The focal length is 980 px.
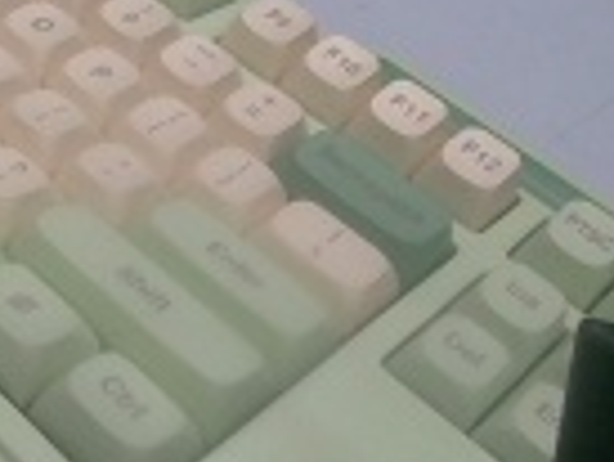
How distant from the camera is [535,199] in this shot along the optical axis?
22.6 cm

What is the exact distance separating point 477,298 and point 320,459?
0.159ft

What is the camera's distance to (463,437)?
17.0 centimetres

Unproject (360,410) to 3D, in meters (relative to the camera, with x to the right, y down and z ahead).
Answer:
(0.009, 0.031, 0.167)

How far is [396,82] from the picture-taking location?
8.81 inches

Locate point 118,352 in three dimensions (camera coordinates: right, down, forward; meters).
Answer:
(-0.031, 0.020, 0.158)

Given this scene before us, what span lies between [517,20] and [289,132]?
194mm

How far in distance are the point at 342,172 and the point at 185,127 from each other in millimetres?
33

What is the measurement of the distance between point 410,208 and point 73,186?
0.065m

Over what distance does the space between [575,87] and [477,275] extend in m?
0.168

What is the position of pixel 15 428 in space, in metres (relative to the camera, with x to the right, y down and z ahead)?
(-0.044, 0.030, 0.142)

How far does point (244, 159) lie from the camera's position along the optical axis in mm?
197

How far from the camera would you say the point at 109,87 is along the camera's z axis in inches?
7.93

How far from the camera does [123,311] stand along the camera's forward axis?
158 mm

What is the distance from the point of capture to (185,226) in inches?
7.02

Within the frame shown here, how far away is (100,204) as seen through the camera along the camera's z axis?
0.179 metres

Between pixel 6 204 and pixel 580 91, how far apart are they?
23.3 centimetres

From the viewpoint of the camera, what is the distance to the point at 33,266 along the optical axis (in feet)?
0.539
